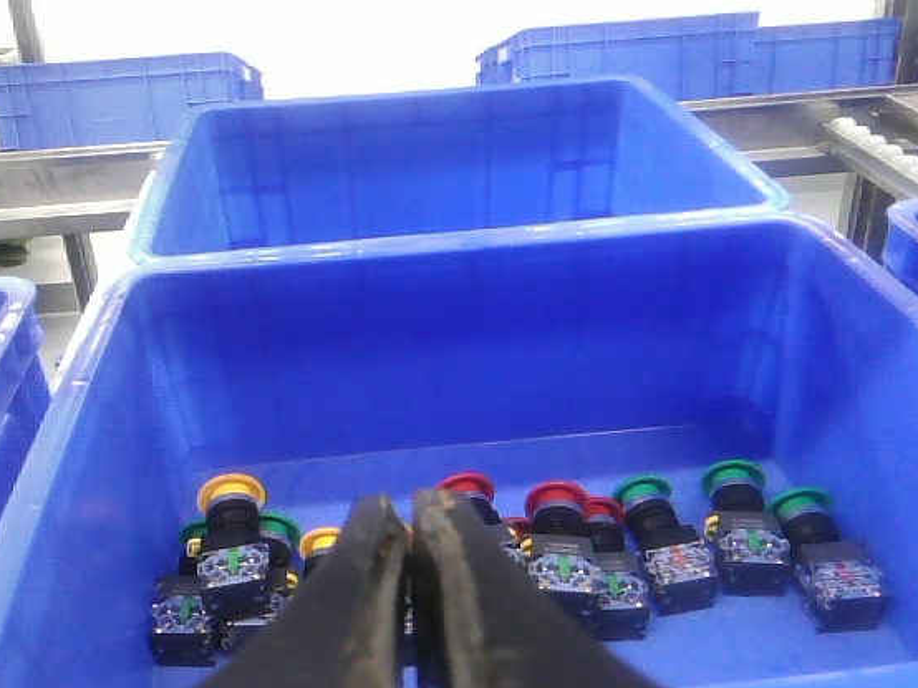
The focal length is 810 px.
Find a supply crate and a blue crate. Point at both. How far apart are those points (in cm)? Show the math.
Supply crate: at (256, 174), depth ≈ 78.4 cm
Blue crate: at (123, 100), depth ≈ 143.0 cm
Offset in the image plane ≈ 44.6 cm
Depth offset = 143.0 - 78.4 = 64.6 cm
Distance = sqrt(offset in the image plane^2 + depth offset^2) = sqrt(44.6^2 + 64.6^2) = 78.5 cm
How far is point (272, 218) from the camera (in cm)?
80.7
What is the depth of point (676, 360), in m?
0.548
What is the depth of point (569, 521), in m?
0.445
